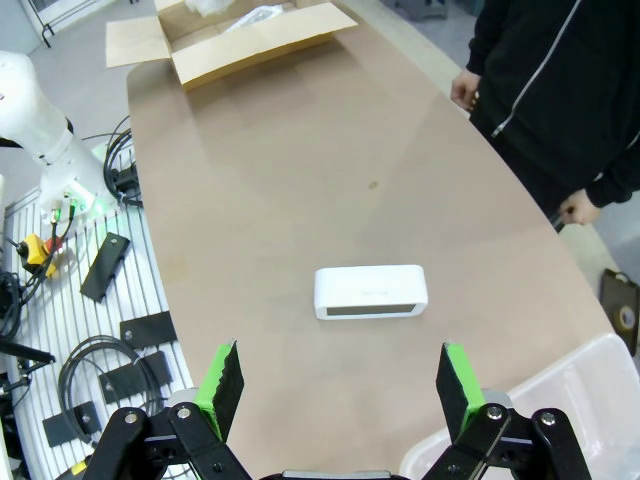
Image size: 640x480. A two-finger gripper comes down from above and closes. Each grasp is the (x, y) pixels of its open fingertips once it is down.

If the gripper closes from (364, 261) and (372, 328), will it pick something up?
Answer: Yes

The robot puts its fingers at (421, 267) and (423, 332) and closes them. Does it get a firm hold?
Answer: No

